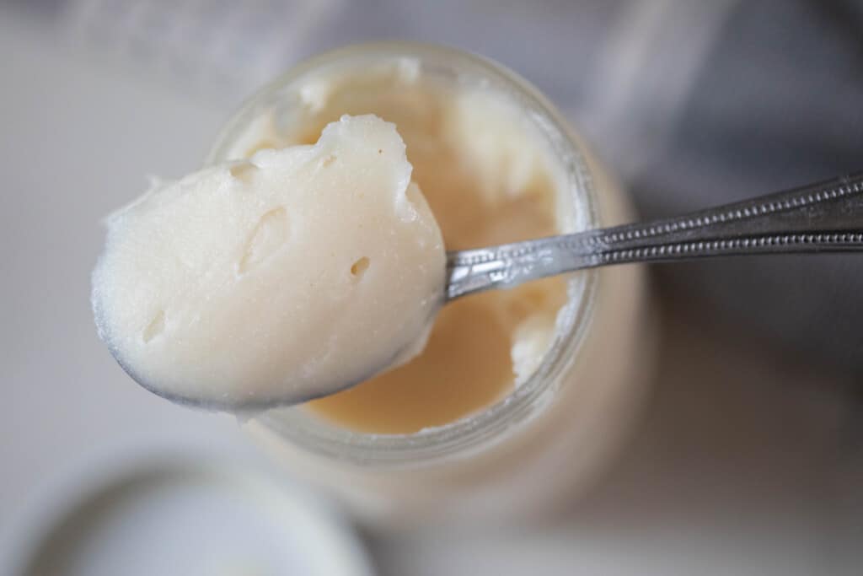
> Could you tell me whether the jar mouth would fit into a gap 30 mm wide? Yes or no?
no
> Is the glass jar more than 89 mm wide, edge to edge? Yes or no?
no
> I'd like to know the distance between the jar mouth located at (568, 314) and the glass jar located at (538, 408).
approx. 16 mm
